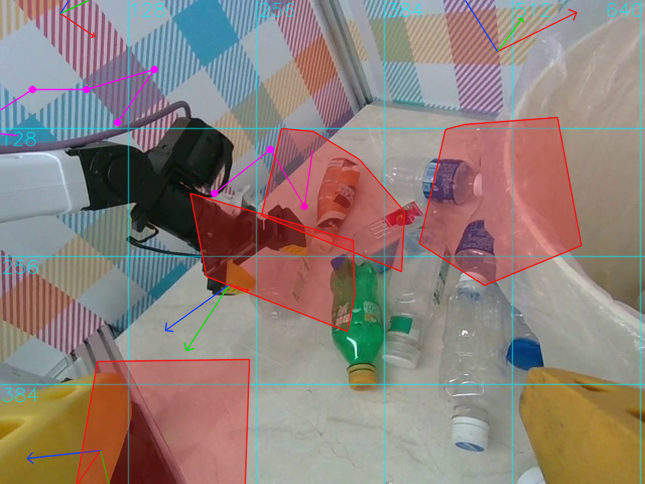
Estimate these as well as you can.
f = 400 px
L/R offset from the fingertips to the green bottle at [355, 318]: 40 mm right.
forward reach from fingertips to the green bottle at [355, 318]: 303 mm.
